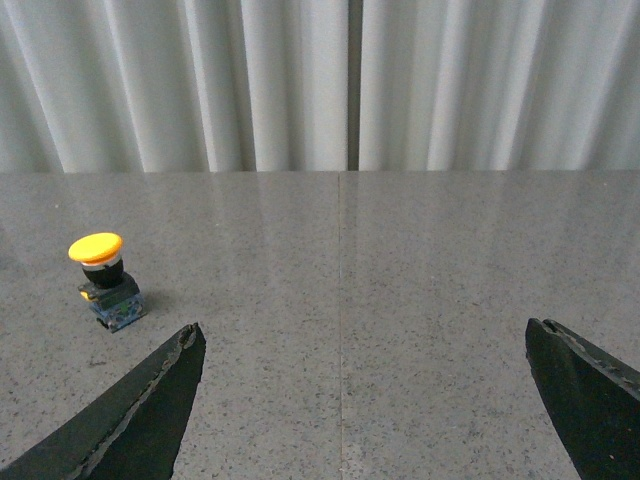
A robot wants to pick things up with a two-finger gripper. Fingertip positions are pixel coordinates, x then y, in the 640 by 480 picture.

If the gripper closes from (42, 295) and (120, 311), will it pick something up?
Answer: No

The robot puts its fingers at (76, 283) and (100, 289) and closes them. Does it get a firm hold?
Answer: No

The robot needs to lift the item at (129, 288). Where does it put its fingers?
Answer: [[65, 288], [132, 257]]

